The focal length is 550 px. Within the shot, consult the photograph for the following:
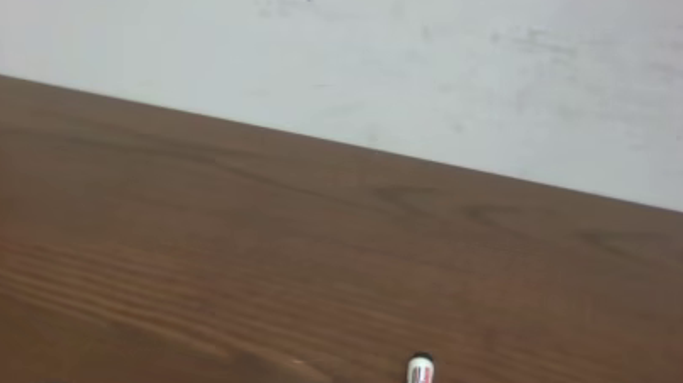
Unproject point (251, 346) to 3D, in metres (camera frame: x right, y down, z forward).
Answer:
(-0.056, 0.097, 0.339)

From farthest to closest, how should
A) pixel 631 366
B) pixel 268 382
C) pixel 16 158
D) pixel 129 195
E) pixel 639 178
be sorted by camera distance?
pixel 639 178, pixel 16 158, pixel 129 195, pixel 631 366, pixel 268 382

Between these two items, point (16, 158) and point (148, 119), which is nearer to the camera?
point (16, 158)

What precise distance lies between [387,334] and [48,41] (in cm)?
58.4

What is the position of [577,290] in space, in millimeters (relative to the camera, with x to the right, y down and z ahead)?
(188, 80, 440)

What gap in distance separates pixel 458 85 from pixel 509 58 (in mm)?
57

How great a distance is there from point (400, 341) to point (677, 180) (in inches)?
15.57

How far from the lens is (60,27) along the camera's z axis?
2.213 ft

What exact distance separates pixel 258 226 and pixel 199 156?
15.0 centimetres

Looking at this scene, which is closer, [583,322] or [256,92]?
[583,322]

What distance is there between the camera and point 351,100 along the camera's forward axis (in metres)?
0.626

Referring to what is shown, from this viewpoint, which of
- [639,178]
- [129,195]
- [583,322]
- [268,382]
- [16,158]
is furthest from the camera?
[639,178]

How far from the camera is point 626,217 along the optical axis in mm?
568

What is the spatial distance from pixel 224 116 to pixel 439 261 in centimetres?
34.7

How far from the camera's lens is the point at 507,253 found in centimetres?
47.7

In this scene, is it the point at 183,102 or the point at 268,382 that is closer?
the point at 268,382

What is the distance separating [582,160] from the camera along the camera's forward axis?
0.594 m

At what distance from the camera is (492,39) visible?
56.4 centimetres

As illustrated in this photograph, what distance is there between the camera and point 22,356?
1.008 feet

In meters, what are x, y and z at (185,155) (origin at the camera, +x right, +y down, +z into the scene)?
(-0.163, -0.038, 0.574)

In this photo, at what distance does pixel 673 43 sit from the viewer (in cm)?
52.8

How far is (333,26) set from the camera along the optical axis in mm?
595

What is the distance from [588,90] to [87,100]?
1.887ft
